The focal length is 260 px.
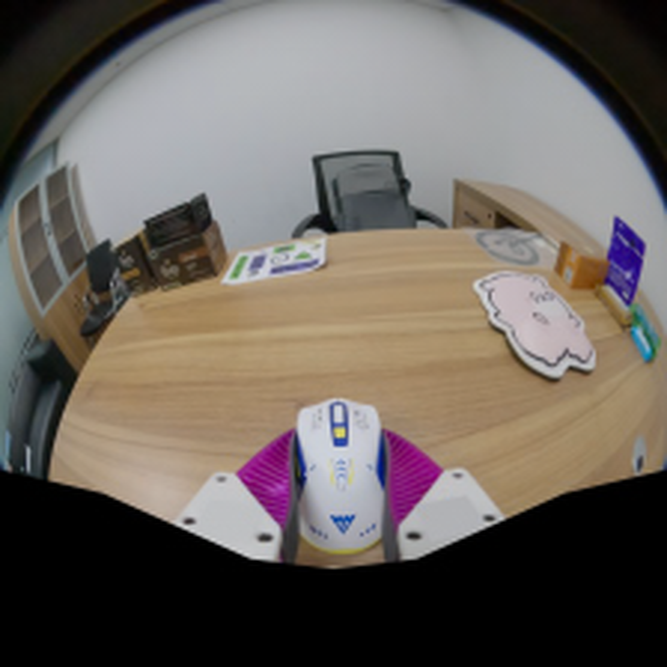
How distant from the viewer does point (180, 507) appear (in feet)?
0.563

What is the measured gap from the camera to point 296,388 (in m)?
0.270

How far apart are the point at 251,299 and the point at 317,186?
0.916 metres

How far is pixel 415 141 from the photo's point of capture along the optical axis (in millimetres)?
1190

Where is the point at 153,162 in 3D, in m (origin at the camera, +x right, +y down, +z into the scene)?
(-1.280, -1.207, 1.167)

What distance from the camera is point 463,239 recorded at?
0.494 metres

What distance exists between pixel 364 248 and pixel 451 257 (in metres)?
0.169

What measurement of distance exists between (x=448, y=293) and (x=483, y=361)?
135mm

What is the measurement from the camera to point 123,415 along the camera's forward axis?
25.7 centimetres

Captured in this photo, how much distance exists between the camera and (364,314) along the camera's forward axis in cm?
34.6

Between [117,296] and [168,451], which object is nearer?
[168,451]

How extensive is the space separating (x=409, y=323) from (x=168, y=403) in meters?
0.324

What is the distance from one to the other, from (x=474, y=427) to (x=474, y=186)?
1225 mm

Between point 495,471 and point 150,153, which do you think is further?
point 150,153

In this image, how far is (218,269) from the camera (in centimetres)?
49.6

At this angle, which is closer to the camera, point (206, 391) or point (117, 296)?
point (206, 391)

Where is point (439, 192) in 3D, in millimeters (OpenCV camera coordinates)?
(675, -903, 1398)

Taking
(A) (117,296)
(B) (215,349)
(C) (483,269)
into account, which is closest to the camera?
(B) (215,349)

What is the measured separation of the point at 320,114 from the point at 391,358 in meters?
1.535

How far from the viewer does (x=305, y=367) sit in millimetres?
291

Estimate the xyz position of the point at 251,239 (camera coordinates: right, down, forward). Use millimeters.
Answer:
(-561, -634, 1639)

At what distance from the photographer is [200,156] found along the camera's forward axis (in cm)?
121.9

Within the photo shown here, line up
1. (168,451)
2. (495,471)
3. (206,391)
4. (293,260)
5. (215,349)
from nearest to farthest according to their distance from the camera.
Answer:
(495,471), (168,451), (206,391), (215,349), (293,260)
